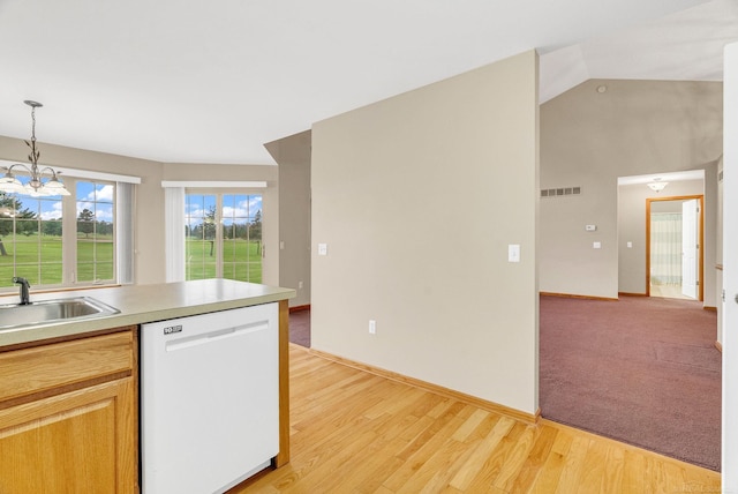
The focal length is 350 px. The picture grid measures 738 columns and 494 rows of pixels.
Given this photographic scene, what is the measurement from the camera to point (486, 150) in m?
2.49

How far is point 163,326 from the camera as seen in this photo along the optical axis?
141 cm

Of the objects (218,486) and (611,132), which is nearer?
(218,486)

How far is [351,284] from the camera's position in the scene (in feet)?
11.0

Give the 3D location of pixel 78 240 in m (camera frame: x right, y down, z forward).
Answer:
(-3.93, -0.09, 4.79)

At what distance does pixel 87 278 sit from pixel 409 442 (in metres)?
5.06

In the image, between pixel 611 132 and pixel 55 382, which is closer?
pixel 55 382

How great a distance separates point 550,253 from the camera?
7367 millimetres

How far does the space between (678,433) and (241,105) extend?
162 inches

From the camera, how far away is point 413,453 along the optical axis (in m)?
2.00

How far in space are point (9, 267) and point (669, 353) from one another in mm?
7482

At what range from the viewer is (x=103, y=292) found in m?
1.85

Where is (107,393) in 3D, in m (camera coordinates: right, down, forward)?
(-0.95, 0.53, 1.29)

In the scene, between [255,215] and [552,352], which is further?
[255,215]

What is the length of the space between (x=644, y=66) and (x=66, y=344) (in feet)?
22.6

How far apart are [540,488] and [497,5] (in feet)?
8.06

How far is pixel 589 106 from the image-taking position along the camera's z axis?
6.79 metres

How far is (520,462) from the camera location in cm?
190

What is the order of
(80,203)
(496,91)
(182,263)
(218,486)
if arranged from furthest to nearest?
(182,263), (80,203), (496,91), (218,486)

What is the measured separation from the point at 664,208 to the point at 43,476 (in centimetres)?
1013

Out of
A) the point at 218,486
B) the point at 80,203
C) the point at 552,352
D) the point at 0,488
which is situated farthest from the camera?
the point at 80,203

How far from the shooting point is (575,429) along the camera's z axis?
7.17 ft

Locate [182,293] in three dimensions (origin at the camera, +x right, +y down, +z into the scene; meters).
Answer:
(-0.94, 0.24, 1.79)
